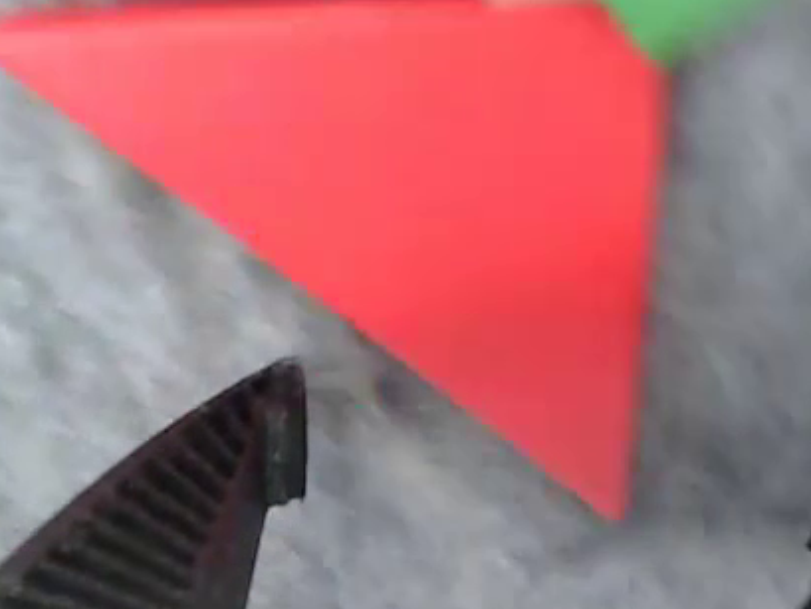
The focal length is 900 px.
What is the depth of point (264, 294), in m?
0.119
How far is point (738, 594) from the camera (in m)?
0.136
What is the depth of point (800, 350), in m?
0.114
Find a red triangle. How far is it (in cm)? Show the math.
Position in the image: (441, 159)
Endpoints: (295, 279), (497, 7)
Size in the image = √((497 − 295)² + (279 − 7)²) = 339 px
Actual size ≈ 3.9 cm
Depth = focal length × actual size / size in the image = 900 × 3.9 / 339 = 10.4 cm
